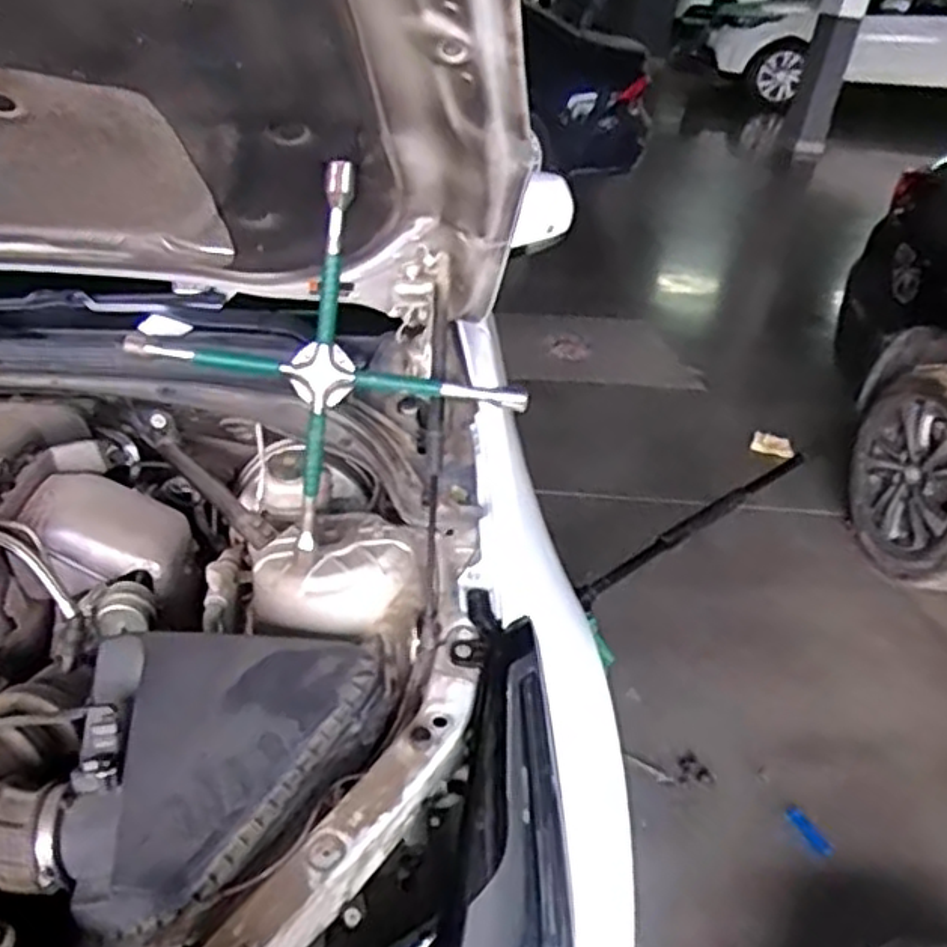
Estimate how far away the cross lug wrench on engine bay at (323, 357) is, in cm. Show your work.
Opposite edges: (325, 176), (527, 408)
True size: about 34.6 cm
Apparent size = sqrt((527 - 325)^2 + (408 - 176)^2) = 308 px
Focal length: about 850 px
Depth = focal length * true size / apparent size = 850 * 34.6 / 308 = 95.5 cm
